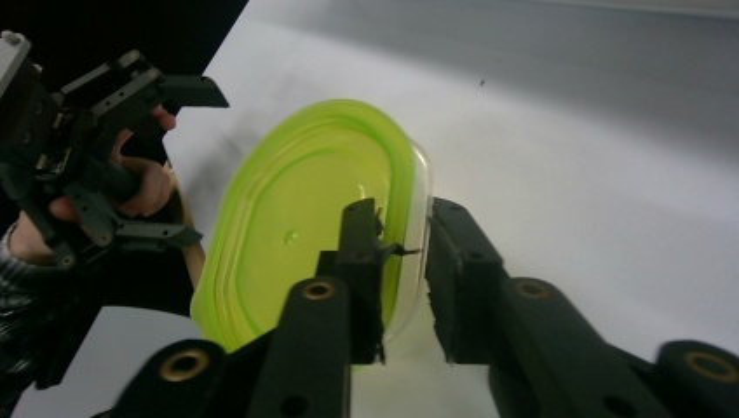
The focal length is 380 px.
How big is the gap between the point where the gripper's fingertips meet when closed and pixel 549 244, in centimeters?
6.1

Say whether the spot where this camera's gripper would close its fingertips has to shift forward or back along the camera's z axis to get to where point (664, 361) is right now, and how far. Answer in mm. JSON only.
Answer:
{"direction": "back", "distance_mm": 56}

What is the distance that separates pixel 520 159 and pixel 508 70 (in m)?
0.047

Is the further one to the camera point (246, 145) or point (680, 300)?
point (246, 145)

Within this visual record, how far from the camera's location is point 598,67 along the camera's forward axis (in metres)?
0.146

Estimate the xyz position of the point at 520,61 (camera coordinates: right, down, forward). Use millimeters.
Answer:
(69, -67, 170)

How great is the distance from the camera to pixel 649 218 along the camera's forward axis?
0.390 feet

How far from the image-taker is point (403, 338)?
0.527 feet

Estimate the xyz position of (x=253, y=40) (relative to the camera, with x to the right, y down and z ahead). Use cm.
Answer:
(-11.7, -17.4, 38.6)

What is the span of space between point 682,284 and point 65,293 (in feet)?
1.618

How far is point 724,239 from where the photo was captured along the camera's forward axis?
0.348 ft

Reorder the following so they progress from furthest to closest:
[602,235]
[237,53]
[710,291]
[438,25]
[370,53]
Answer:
[237,53] → [370,53] → [438,25] → [602,235] → [710,291]

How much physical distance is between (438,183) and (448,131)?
0.027 m

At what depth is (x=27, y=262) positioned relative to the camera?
0.322 m

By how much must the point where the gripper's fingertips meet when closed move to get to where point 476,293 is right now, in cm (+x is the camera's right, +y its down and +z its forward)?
(1.3, 0.8, -3.7)

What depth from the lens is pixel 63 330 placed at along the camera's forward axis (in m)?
0.417

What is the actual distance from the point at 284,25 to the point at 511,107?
0.265 metres

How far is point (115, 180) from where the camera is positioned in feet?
0.869

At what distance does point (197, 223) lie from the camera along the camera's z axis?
321 millimetres

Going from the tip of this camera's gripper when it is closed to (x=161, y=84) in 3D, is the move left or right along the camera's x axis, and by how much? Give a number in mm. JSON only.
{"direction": "left", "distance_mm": 143}

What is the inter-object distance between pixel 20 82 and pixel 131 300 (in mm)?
311

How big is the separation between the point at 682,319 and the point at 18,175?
1.028ft

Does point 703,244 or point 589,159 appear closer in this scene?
point 703,244

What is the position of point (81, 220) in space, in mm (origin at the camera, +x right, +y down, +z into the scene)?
(-172, 6, 224)

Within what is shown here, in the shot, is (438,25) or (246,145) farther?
(246,145)

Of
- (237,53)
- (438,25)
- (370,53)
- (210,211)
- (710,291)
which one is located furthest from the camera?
(237,53)

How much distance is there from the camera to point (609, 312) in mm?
118
